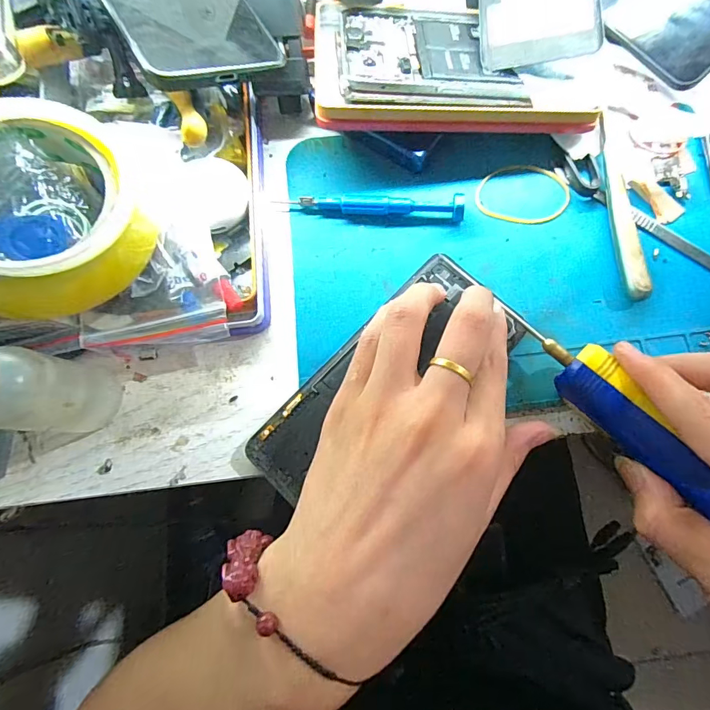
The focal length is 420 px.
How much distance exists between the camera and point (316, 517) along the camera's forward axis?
176 mm

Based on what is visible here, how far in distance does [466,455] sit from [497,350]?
0.06 meters

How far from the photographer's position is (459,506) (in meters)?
0.17

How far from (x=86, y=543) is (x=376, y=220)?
2.445ft

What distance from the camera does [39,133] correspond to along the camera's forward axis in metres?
0.22

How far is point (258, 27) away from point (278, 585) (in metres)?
0.29

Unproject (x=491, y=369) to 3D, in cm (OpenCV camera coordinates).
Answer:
(6.7, 0.7, 19.7)

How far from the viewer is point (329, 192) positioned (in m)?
0.28

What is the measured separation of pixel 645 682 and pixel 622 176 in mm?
1348

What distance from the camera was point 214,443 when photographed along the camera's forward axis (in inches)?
9.81

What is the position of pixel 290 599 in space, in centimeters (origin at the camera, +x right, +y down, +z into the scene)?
(-2.3, 9.1, 16.9)

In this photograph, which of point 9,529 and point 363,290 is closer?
point 363,290

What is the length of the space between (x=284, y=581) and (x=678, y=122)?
361mm

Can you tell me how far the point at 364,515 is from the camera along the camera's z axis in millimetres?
168

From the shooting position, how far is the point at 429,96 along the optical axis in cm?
24.5

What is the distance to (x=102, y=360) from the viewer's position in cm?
26.3

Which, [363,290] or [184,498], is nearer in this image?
[363,290]

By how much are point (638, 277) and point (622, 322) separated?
0.03 metres

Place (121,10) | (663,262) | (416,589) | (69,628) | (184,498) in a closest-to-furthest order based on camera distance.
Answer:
1. (416,589)
2. (121,10)
3. (663,262)
4. (69,628)
5. (184,498)

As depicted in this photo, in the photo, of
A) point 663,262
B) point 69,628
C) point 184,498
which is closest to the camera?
point 663,262

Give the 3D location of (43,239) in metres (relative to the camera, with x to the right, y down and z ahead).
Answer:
(-0.149, -0.057, 0.220)

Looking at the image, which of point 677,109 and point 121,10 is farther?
point 677,109

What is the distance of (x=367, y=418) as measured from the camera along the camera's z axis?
18.2 centimetres
